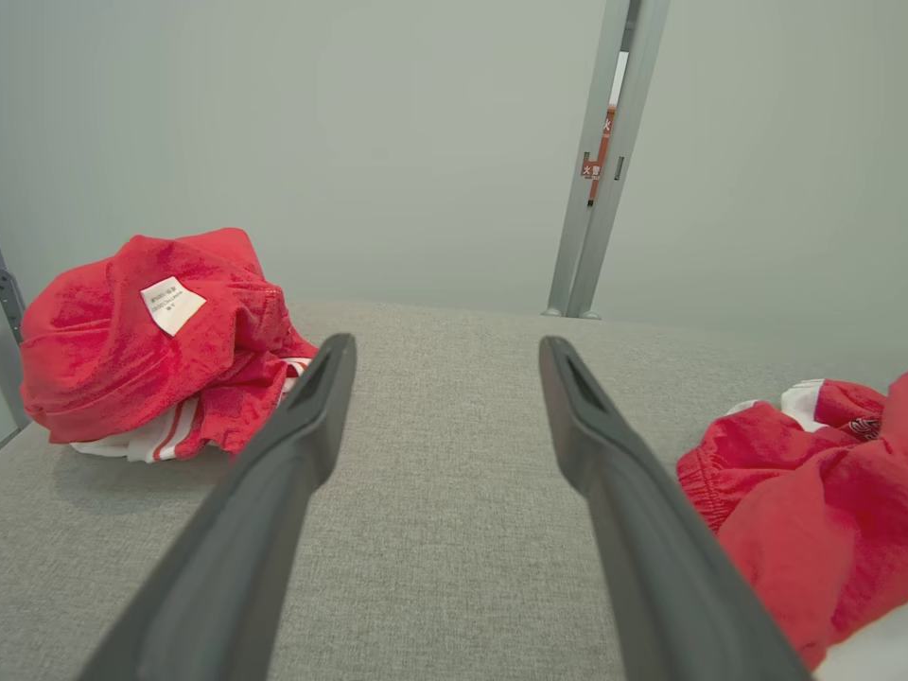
the red garment near (114, 370), width

17.1 cm

Range to the red garment near (114, 370)?

22.0 cm

